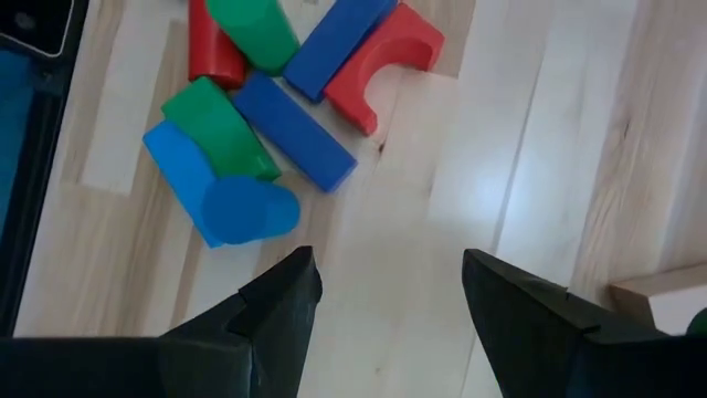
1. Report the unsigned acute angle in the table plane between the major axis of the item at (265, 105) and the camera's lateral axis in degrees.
approx. 44 deg
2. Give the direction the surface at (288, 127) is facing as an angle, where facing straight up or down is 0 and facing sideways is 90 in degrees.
approx. 0 deg
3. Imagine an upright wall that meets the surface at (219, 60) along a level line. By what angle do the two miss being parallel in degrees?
approx. 60 deg
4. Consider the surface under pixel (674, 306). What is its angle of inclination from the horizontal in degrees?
approx. 2 deg
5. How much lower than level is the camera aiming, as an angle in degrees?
approx. 85 deg
